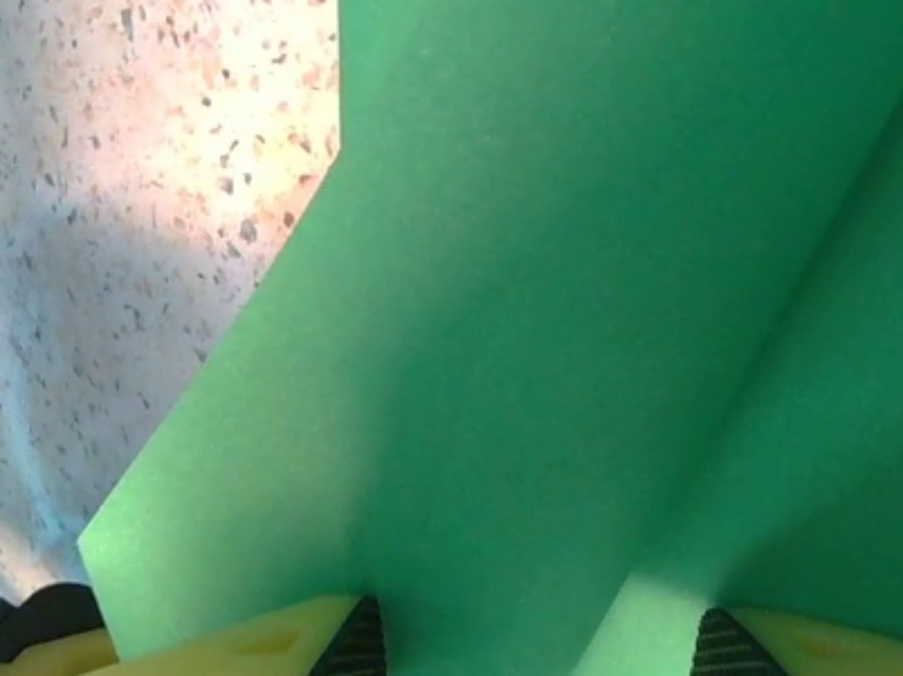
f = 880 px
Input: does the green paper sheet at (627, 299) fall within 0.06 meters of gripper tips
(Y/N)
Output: Y
